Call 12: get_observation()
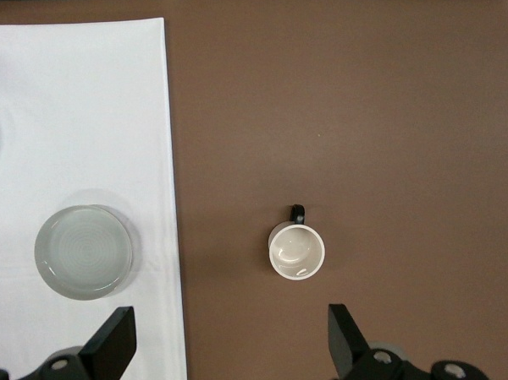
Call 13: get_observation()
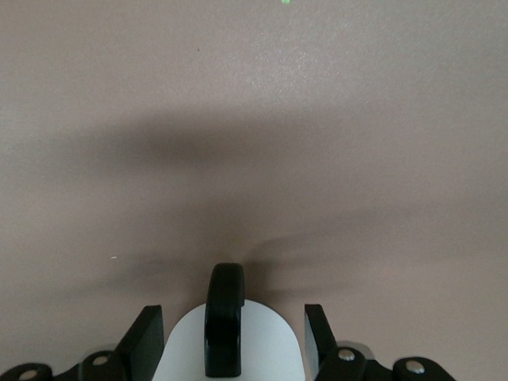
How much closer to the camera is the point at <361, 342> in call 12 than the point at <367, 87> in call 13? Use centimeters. 8.3 cm
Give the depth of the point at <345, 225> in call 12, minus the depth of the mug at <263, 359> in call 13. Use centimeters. 46.9 cm
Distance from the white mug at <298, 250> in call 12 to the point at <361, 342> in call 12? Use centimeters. 53.3 cm
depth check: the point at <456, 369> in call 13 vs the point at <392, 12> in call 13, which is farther the point at <456, 369> in call 13
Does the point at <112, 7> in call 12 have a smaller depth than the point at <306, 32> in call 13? no
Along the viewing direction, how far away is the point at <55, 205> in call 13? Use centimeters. 21.7 cm
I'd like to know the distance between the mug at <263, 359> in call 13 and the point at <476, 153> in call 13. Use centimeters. 16.7 cm
